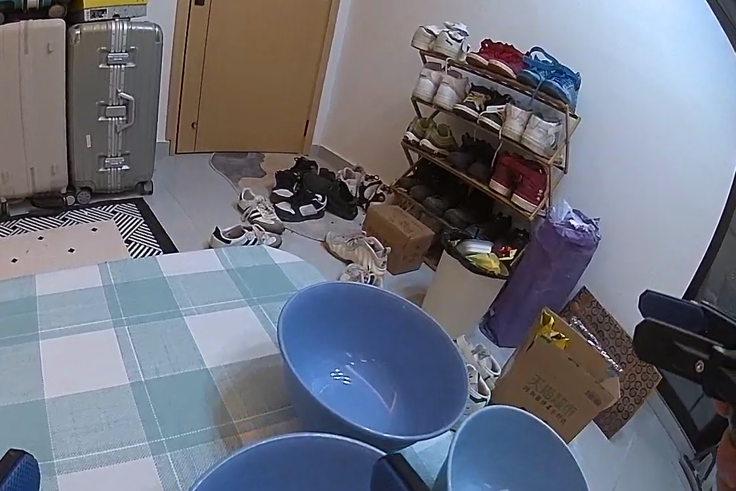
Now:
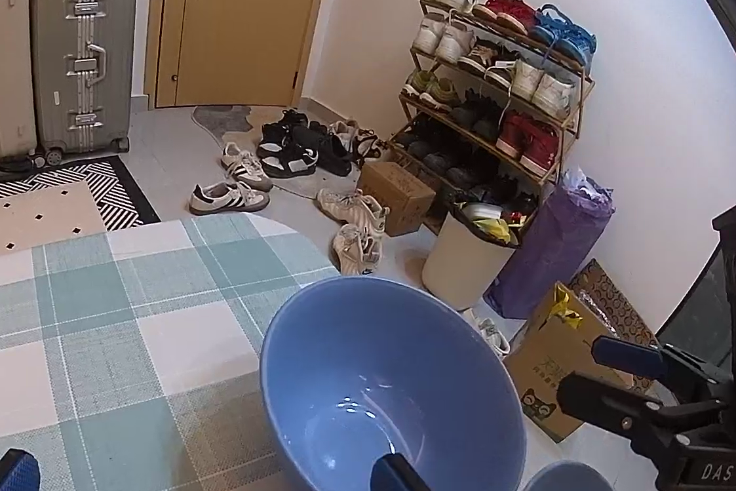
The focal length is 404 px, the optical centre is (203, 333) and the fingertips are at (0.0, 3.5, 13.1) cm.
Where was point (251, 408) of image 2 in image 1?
[272, 377]
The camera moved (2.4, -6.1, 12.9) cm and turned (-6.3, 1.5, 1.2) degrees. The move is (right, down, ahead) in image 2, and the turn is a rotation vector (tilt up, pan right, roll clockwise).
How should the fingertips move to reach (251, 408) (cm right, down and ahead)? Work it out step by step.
In image 1: (272, 377)
Lens distortion: small
Without the rotation = (272, 377) rotated by (6.3, -1.5, -1.2) degrees = (261, 331)
Shift in y = 331 - 408 = -77 px
Pixels from centre = 331 - 333 = -2 px
Depth = (focal length * move down - pixels from centre * move ahead) / shift = (404 * (-6.1) - (-2) * 12.9) / (-77) = (-2464.4 - (-25.8)) / (-77) = -2438.6 / (-77) = 31.7 cm
Right of the camera = (x - centre x) * depth / focal length = (251 - 203) * 31.7 / 404 = 3.8 cm
Down from the camera = (y - centre y) * depth / focal length = (408 - 333) * 31.7 / 404 = 5.9 cm
From the fingertips = (right, down, depth) - fingertips = (3.8, 5.9, 31.7) - (0.0, 3.5, 13.1) = (3.8, 2.4, 18.6) cm
If I closed now, would that point be between the fingertips? no
